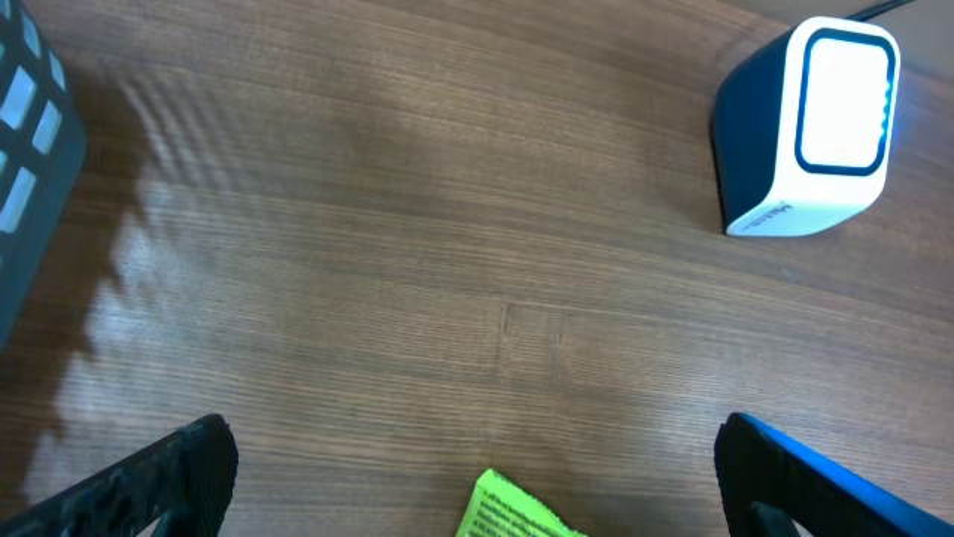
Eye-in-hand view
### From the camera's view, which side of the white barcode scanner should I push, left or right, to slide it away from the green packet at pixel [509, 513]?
left

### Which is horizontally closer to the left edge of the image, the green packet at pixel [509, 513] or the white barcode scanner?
the green packet

